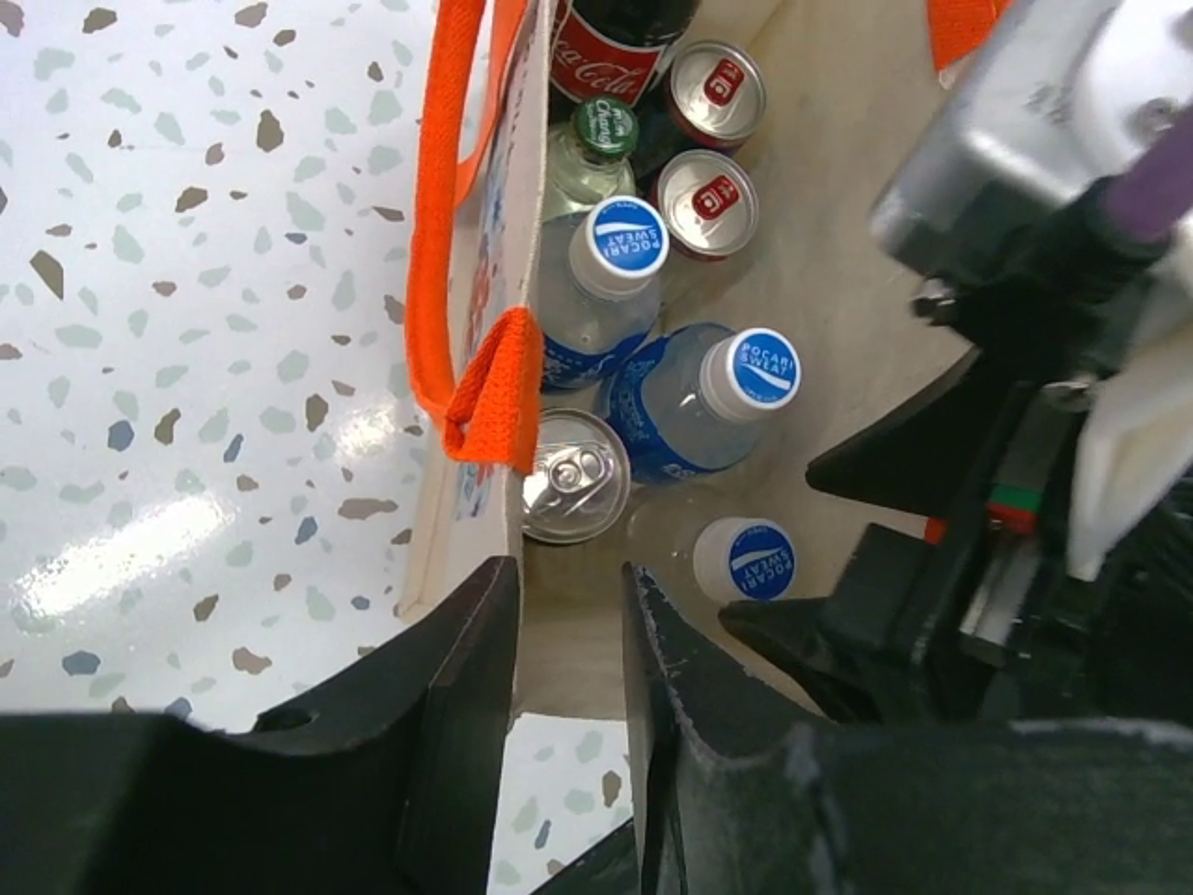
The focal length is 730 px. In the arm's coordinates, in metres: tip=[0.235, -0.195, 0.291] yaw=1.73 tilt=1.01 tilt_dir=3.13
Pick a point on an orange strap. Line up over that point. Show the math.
Orange strap: pixel (487, 418)
Spot straight below the gripper: (454, 566)
Error right in the image ≈ -0.014 m, ignoring height (the point only appears right of the landing spot because of the viewpoint)
Error up in the image ≈ 0.037 m
Image right, in the arm's axes = (cos(yaw), sin(yaw)) = (cos(1.73), sin(1.73)) = (-0.159, 0.987)
Image up, in the arm's axes = (-sin(yaw), cos(yaw)) = (-0.987, -0.159)
Move = error right × image right + error up × image up = -0.014 × (-0.159, 0.987) + 0.037 × (-0.987, -0.159) = (-0.034, -0.020) m
Goal = tip + move = (0.235, -0.195) + (-0.034, -0.020) = (0.201, -0.215) m
Distance to move = √((-0.034)² + (-0.020)²) = 0.039 m
Already lined up (within 0.02 m)? 0.039 ≥ 0.02, so no
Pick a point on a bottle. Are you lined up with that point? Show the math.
Bottle: pixel (603, 256)
Spot straight below the gripper: (454, 566)
Error right in the image ≈ 0.028 m
Error up in the image ≈ 0.102 m
Image right, in the arm's axes = (cos(yaw), sin(yaw)) = (cos(1.73), sin(1.73)) = (-0.159, 0.987)
Image up, in the arm's axes = (-sin(yaw), cos(yaw)) = (-0.987, -0.159)
Move = error right × image right + error up × image up = 0.028 × (-0.159, 0.987) + 0.102 × (-0.987, -0.159) = (-0.105, 0.011) m
Goal = tip + move = (0.235, -0.195) + (-0.105, 0.011) = (0.130, -0.184) m
Distance to move = √((-0.105)² + 0.011²) = 0.106 m
Lined up (within 0.02 m)? 0.106 ≥ 0.02, so no
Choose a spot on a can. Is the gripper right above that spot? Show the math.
Can: pixel (578, 485)
Spot straight below the gripper: (454, 566)
Error right in the image ≈ 0.034 m
Error up in the image ≈ 0.032 m
Image right, in the arm's axes = (cos(yaw), sin(yaw)) = (cos(1.73), sin(1.73)) = (-0.159, 0.987)
Image up, in the arm's axes = (-sin(yaw), cos(yaw)) = (-0.987, -0.159)
Move = error right × image right + error up × image up = 0.034 × (-0.159, 0.987) + 0.032 × (-0.987, -0.159) = (-0.037, 0.028) m
Goal = tip + move = (0.235, -0.195) + (-0.037, 0.028) = (0.198, -0.167) m
Distance to move = √((-0.037)² + 0.028²) = 0.046 m
Lined up (within 0.02 m)? 0.046 ≥ 0.02, so no
